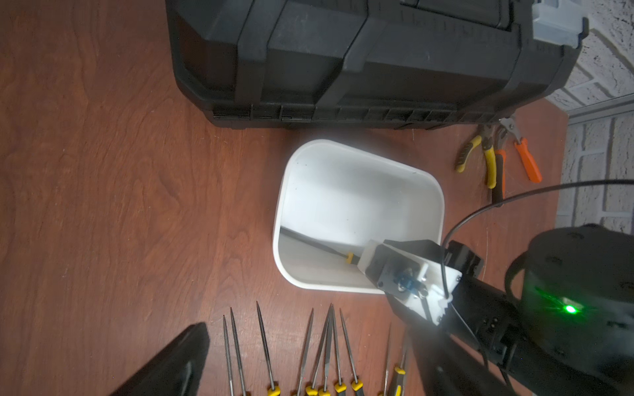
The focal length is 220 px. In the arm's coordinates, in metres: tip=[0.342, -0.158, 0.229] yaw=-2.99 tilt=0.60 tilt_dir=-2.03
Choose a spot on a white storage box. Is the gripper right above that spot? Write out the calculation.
White storage box: at (353, 197)
Where the gripper would land: (253, 245)
Offset right in the picture ≈ 0.150 m
Offset up in the picture ≈ 0.061 m
Picture right, in the arm's axes = (cos(yaw), sin(yaw)) = (cos(-2.99), sin(-2.99)) = (-0.989, -0.151)
Picture up, in the arm's axes = (-sin(yaw), cos(yaw)) = (0.151, -0.989)
Move = offset right · picture right + offset up · picture up = 0.150 · (-0.989, -0.151) + 0.061 · (0.151, -0.989) = (-0.139, -0.083) m
Target = tip + move = (0.342, -0.158) + (-0.139, -0.083) = (0.203, -0.241) m
Distance to move = √((-0.139)² + (-0.083)²) = 0.162 m
Lined up (within 0.02 m)? 0.162 ≥ 0.02, so no
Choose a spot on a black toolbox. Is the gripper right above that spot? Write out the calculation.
Black toolbox: at (370, 63)
Where the gripper would land: (253, 245)
Offset right in the picture ≈ 0.066 m
Offset up in the picture ≈ 0.148 m
Picture right, in the arm's axes = (cos(yaw), sin(yaw)) = (cos(-2.99), sin(-2.99)) = (-0.989, -0.151)
Picture up, in the arm's axes = (-sin(yaw), cos(yaw)) = (0.151, -0.989)
Move = offset right · picture right + offset up · picture up = 0.066 · (-0.989, -0.151) + 0.148 · (0.151, -0.989) = (-0.043, -0.156) m
Target = tip + move = (0.342, -0.158) + (-0.043, -0.156) = (0.299, -0.314) m
Distance to move = √((-0.043)² + (-0.156)²) = 0.162 m
Lined up (within 0.02 m)? 0.162 ≥ 0.02, so no
